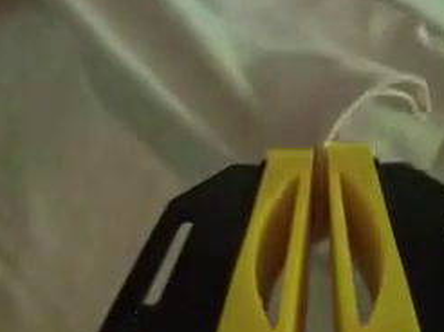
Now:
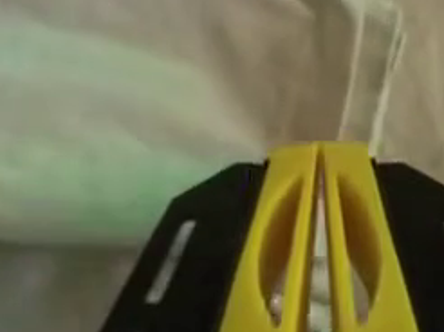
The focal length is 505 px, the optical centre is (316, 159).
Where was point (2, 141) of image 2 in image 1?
out of view
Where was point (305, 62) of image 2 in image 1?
out of view
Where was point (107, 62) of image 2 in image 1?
out of view
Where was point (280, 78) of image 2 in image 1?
out of view
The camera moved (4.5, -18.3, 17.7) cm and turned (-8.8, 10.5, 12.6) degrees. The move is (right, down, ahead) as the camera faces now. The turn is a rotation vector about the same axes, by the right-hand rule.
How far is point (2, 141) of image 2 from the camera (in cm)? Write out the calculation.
In image 1: out of view, so can't triangulate
Estimated depth ≈ 16.0 cm
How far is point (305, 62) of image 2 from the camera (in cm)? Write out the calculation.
In image 1: out of view, so can't triangulate
Estimated depth ≈ 20.6 cm
